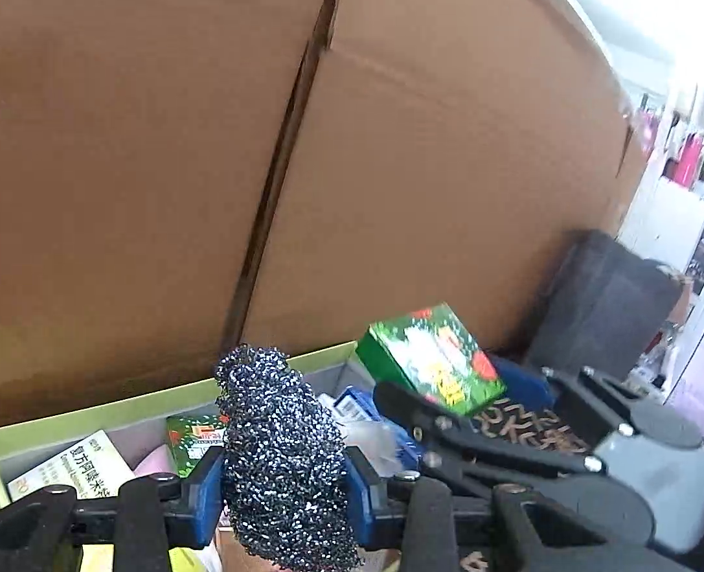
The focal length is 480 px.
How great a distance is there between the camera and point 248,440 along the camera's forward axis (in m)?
0.12

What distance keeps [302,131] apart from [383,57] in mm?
78

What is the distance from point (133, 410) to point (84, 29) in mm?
197

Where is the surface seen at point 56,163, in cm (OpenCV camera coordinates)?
(-12.8, -5.9, 18.0)

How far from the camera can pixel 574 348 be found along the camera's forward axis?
0.61m

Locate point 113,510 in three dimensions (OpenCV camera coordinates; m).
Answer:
(-0.047, 0.045, 0.080)

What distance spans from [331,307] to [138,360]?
6.17 inches

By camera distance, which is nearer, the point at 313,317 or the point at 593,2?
the point at 313,317

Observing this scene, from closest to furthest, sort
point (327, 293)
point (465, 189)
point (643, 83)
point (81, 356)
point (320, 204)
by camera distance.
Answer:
point (81, 356)
point (320, 204)
point (327, 293)
point (465, 189)
point (643, 83)

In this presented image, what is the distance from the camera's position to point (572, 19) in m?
0.41

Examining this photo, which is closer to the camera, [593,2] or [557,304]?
[557,304]

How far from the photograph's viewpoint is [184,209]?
0.24 metres

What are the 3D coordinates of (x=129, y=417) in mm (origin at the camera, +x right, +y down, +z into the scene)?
(-121, 71, 236)

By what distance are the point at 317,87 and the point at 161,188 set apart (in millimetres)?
109

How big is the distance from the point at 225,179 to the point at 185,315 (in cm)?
8.6

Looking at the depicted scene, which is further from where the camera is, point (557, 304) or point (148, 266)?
point (557, 304)

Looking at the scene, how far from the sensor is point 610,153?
24.89 inches

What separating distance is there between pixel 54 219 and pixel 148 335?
9.7 cm

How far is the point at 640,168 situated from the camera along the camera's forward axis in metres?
0.81

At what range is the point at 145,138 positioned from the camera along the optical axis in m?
0.21

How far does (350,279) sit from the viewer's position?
1.222ft

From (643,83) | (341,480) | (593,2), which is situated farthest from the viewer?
(643,83)

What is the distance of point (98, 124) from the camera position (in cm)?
18.7
